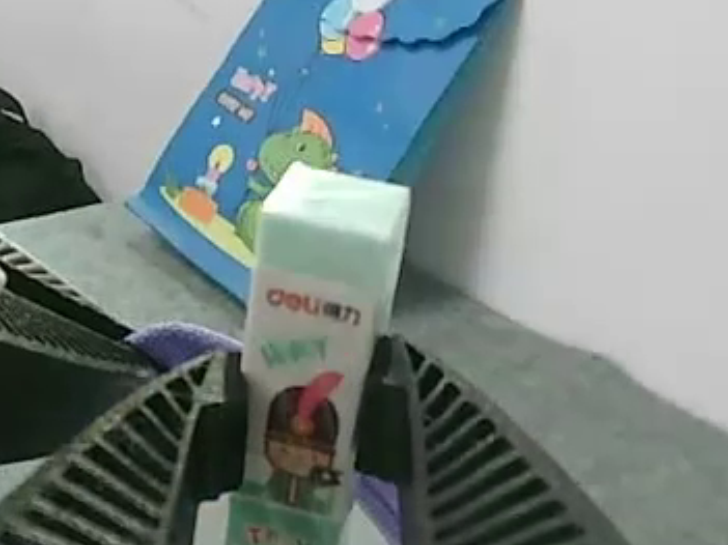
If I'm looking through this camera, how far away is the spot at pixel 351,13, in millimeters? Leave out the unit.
586
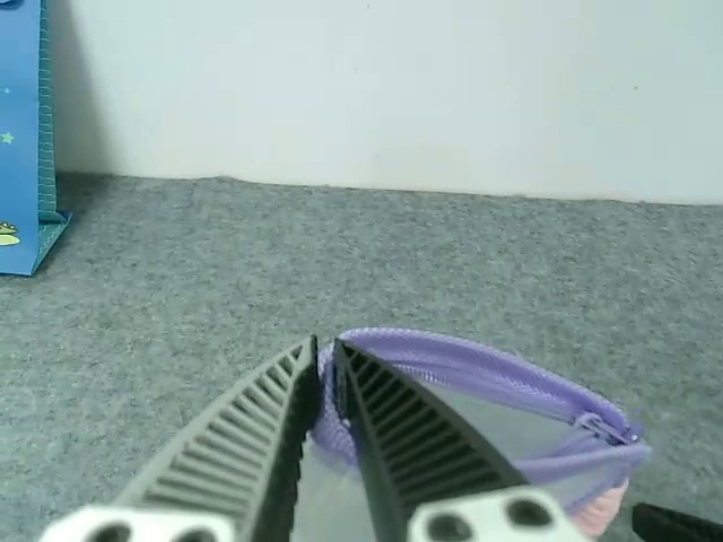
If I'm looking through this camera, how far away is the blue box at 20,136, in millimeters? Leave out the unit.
370
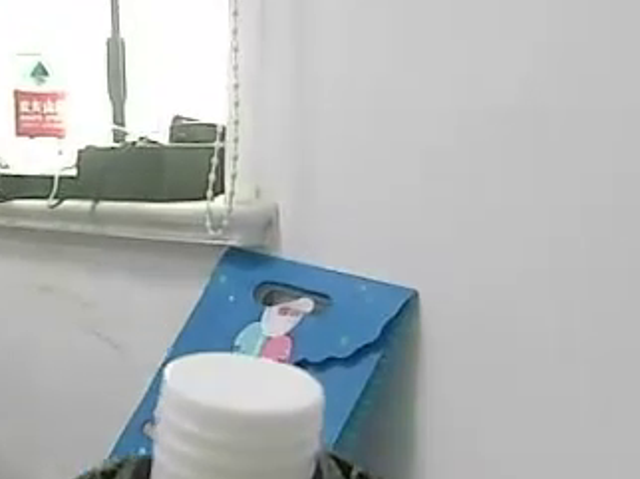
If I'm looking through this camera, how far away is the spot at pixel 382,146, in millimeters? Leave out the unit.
591
